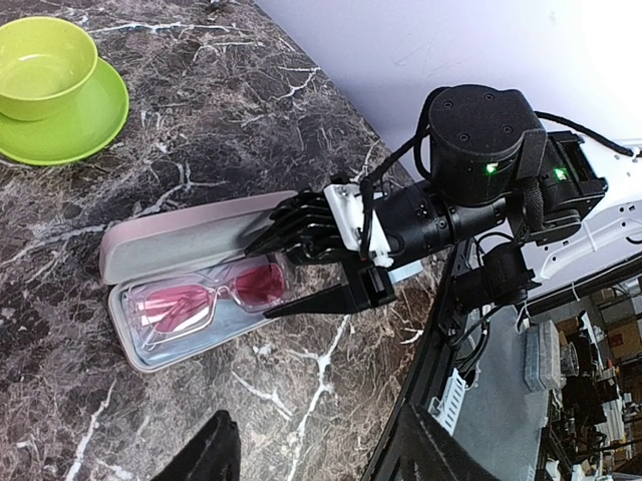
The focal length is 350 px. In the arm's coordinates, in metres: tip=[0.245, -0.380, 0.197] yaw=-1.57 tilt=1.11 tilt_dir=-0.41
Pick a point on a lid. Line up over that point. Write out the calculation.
Lid: at (202, 235)
Spot straight below the gripper: (165, 418)
Gap right in the picture ≈ -0.007 m, after correcting for the viewing angle (in raw pixels, the point is right of the landing spot)
Gap up in the picture ≈ 0.123 m
Picture right, in the arm's axes = (cos(yaw), sin(yaw)) = (cos(-1.57), sin(-1.57)) = (0.001, -1.000)
Picture up, in the arm's axes = (-sin(yaw), cos(yaw)) = (1.000, 0.001)
Move = gap right · picture right + gap up · picture up = -0.007 · (0.001, -1.000) + 0.123 · (1.000, 0.001) = (0.123, 0.007) m
Goal = tip + move = (0.245, -0.380) + (0.123, 0.007) = (0.368, -0.373) m
Length of the move = √(0.123² + 0.007²) = 0.123 m
Lined up already (within 0.02 m)? 0.123 ≥ 0.02, so no
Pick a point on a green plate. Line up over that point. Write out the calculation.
Green plate: at (61, 139)
Spot straight below the gripper: (165, 418)
Gap right in the picture ≈ -0.144 m
Gap up in the picture ≈ 0.201 m
Picture right, in the arm's axes = (cos(yaw), sin(yaw)) = (cos(-1.57), sin(-1.57)) = (0.001, -1.000)
Picture up, in the arm's axes = (-sin(yaw), cos(yaw)) = (1.000, 0.001)
Move = gap right · picture right + gap up · picture up = -0.144 · (0.001, -1.000) + 0.201 · (1.000, 0.001) = (0.201, 0.144) m
Goal = tip + move = (0.245, -0.380) + (0.201, 0.144) = (0.446, -0.236) m
Length of the move = √(0.201² + 0.144²) = 0.247 m
Lined up already (within 0.02 m)? 0.247 ≥ 0.02, so no
